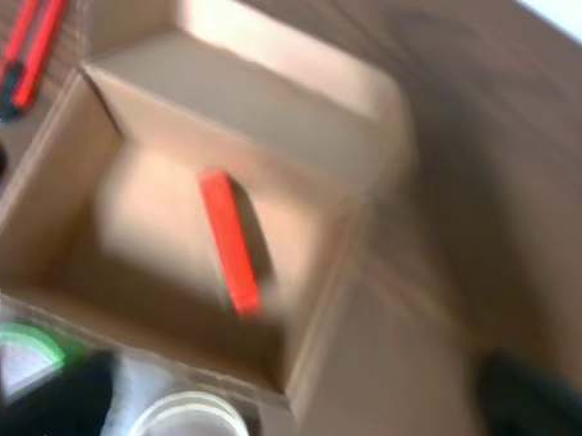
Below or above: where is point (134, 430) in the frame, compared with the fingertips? Point (134, 430) appears below the fingertips in the frame.
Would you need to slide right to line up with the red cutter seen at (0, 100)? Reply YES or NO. NO
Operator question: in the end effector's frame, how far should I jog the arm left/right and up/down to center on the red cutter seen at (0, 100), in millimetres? To center the red cutter seen at (0, 100) on the tool axis, the gripper moves 225 mm to the left and 30 mm up.
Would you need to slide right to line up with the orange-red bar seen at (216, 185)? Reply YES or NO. NO
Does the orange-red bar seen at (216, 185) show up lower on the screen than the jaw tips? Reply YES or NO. NO.
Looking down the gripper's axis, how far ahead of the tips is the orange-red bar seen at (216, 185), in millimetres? The remaining forward travel before the fingers are even with the orange-red bar seen at (216, 185) is 228 mm.
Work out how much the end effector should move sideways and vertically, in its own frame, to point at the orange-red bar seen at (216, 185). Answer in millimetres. The in-plane displacement from the gripper axis to the orange-red bar seen at (216, 185) amounts to 60 mm to the left and 31 mm down.
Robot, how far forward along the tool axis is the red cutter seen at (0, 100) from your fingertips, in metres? Only counting the approach direction, the red cutter seen at (0, 100) is forward of the fingertip plane by 0.25 m.
